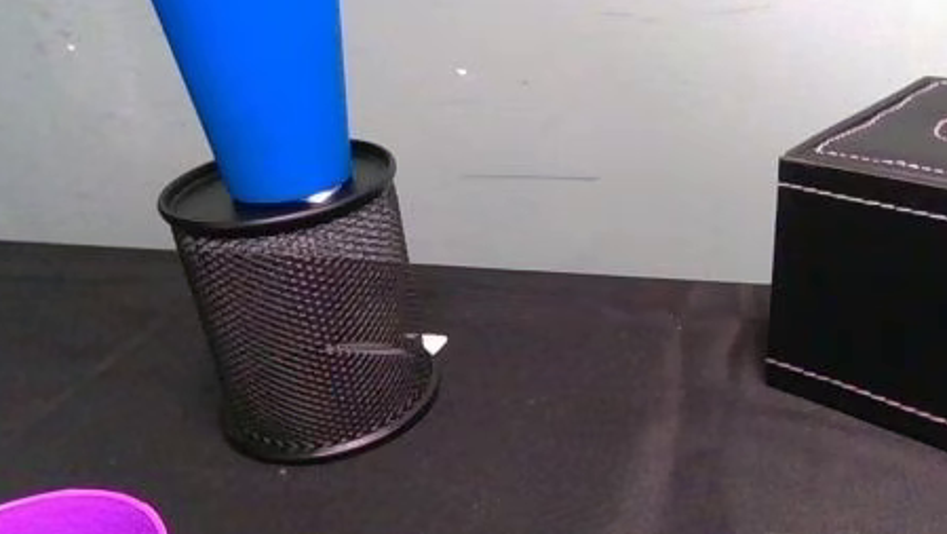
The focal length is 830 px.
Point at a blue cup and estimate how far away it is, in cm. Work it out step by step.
Position in the image: (249, 9)
Edge pixels: (184, 78), (342, 61)
Size in the image = sqrt((342 - 184)^2 + (78 - 61)^2) = 159 px
Physical size: about 5.0 cm
Depth = focal length * physical size / size in the image = 830 * 5.0 / 159 = 26.1 cm
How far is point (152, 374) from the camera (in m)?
0.38
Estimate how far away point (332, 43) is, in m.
0.27
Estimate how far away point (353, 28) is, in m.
0.69
